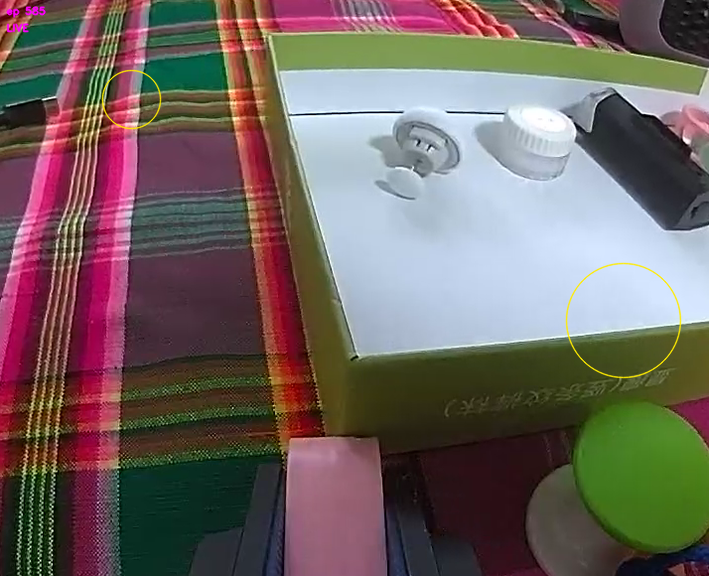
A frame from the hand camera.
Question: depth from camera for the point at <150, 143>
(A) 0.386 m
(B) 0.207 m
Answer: (B) 0.207 m

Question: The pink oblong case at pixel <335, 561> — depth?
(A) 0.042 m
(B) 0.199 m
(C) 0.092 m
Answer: (C) 0.092 m

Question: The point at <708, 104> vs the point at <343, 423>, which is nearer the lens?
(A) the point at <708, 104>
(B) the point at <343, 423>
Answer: (B) the point at <343, 423>

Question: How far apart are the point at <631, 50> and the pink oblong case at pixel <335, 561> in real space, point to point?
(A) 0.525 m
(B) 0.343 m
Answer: (B) 0.343 m

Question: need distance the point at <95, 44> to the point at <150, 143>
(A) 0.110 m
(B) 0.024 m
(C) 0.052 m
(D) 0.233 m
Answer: (A) 0.110 m

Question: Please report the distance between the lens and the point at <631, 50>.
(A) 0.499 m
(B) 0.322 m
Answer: (B) 0.322 m

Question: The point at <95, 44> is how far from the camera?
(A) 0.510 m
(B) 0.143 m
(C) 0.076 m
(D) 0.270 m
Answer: (D) 0.270 m

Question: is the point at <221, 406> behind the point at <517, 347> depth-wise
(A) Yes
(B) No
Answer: (A) Yes

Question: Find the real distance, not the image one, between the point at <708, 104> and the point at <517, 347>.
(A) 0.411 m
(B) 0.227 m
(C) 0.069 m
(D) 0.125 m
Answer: (B) 0.227 m

